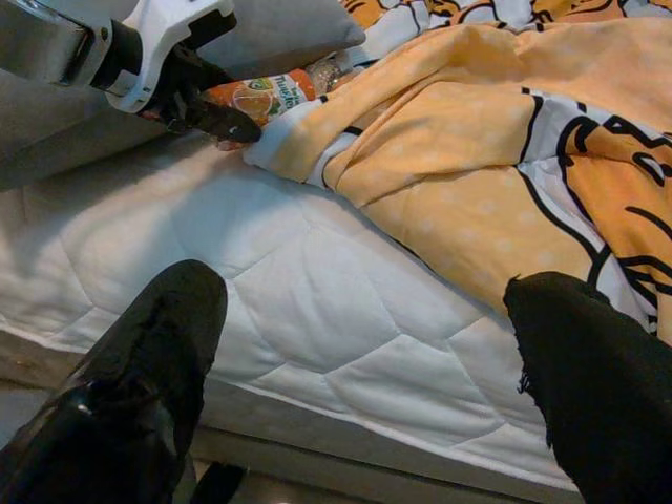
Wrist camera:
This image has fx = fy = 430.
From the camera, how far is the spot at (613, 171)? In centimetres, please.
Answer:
About 30.4cm.
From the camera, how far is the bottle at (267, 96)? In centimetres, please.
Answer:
About 35.9cm.
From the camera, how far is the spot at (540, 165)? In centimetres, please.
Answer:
About 32.0cm.
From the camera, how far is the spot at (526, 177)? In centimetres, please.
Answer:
About 30.8cm.
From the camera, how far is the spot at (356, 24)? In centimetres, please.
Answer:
About 42.9cm.
